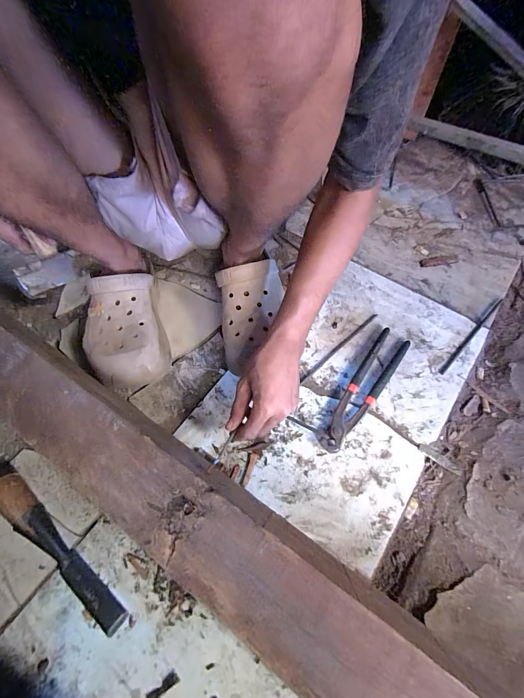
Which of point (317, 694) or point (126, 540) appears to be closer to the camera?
point (317, 694)

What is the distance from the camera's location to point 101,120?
28.0 cm

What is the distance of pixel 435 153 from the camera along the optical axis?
2.442 ft

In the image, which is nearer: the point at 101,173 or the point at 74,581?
the point at 101,173

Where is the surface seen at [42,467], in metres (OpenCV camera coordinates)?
(-0.306, 0.165, 0.419)

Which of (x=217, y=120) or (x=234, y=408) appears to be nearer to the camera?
(x=217, y=120)

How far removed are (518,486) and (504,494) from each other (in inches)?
0.86

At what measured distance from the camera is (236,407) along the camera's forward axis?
0.369 m

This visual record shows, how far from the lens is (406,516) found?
0.393m

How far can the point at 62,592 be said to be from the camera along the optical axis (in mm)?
357

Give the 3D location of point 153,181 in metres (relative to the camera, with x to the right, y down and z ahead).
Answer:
(-0.132, -0.203, 0.365)

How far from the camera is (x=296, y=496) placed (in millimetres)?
399

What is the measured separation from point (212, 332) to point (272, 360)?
0.202m

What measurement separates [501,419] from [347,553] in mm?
301

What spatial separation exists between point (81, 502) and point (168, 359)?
0.221 metres

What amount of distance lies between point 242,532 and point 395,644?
141mm

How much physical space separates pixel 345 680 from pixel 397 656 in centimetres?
4.4

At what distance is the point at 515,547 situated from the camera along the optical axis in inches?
14.50

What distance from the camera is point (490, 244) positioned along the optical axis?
616 mm

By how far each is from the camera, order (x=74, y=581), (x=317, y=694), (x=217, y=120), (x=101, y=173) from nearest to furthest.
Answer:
(x=217, y=120), (x=317, y=694), (x=101, y=173), (x=74, y=581)

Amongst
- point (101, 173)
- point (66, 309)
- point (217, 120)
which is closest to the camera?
point (217, 120)

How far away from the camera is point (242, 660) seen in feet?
1.077

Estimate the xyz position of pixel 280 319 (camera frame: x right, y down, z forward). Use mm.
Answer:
(23, -36, 374)
